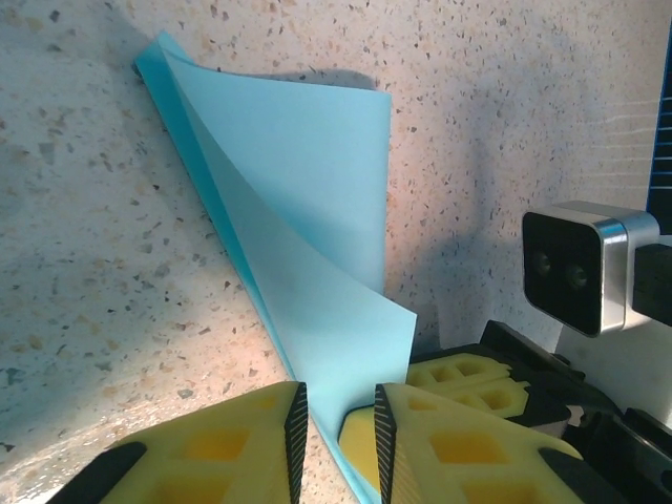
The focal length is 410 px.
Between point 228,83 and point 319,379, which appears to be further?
point 319,379

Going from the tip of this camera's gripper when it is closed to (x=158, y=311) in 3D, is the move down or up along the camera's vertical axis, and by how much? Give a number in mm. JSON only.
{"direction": "up", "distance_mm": 19}

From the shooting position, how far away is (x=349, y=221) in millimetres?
137

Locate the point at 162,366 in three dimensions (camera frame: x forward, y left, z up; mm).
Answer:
(106, 45, -30)

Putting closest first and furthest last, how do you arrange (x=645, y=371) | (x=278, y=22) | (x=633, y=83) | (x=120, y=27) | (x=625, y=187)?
(x=120, y=27)
(x=278, y=22)
(x=645, y=371)
(x=633, y=83)
(x=625, y=187)

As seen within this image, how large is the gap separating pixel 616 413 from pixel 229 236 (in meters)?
0.14

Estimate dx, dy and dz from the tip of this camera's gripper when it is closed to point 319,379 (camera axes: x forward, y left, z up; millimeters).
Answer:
(37, 6, -7)

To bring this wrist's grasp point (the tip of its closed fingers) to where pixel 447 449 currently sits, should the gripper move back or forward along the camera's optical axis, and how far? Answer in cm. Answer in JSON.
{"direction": "back", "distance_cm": 2.3}

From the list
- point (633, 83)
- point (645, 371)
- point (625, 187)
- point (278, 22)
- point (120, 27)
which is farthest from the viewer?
point (625, 187)

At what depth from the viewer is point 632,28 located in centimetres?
36.0

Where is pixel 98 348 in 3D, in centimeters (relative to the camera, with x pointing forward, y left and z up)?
(9.5, 5.6, -2.3)

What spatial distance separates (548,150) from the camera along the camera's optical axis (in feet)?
0.86

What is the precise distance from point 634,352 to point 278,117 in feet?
0.48

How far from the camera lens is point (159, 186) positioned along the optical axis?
10.0cm

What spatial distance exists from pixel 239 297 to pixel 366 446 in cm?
6.5

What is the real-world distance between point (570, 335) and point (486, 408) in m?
0.06

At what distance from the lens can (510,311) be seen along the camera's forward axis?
25.2cm

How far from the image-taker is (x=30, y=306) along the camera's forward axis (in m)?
0.09

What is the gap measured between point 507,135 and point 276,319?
0.17 metres

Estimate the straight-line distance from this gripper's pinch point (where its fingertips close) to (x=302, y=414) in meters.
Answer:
0.01

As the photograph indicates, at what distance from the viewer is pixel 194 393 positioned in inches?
4.47

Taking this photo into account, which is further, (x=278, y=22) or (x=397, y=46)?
(x=397, y=46)

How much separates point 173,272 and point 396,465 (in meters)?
0.07

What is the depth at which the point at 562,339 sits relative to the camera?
17.8cm

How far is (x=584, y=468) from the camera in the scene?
57mm

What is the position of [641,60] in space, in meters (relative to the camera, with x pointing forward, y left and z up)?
(0.392, -0.295, 0.185)
